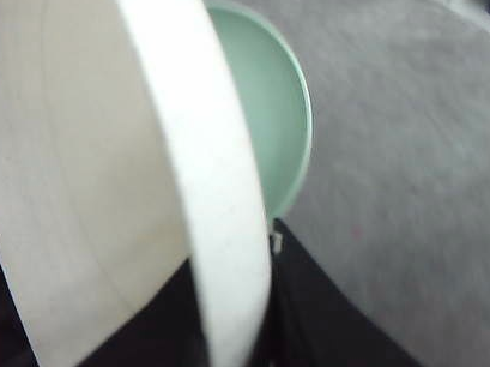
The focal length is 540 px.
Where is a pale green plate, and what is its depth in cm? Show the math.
Pixel: (268, 76)
Edge pixels: (246, 8), (298, 189)
Span in pixels = √((298 - 246)² + (189 - 8)²) = 188 px
True span ≈ 14.6 cm
Distance = focal length × true span / span in pixels = 540 × 14.6 / 188 = 41.9 cm
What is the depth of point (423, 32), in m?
0.780
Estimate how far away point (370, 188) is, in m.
0.538
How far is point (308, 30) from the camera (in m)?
0.727
